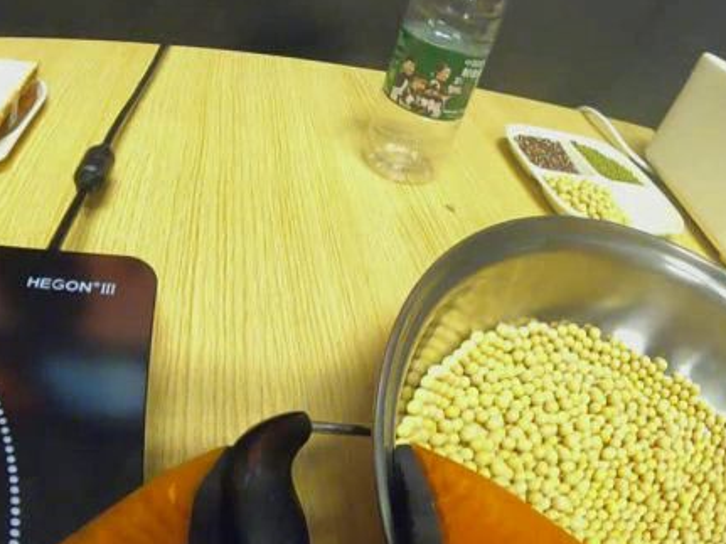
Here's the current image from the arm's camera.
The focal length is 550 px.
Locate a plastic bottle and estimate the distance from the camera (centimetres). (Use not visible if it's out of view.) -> 442,44, 32 centimetres
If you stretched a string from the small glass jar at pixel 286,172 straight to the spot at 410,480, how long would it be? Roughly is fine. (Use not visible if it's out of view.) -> not visible
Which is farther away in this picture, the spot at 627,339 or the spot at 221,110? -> The spot at 221,110 is deeper.
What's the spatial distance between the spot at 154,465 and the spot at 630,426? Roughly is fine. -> They're about 22 centimetres apart.
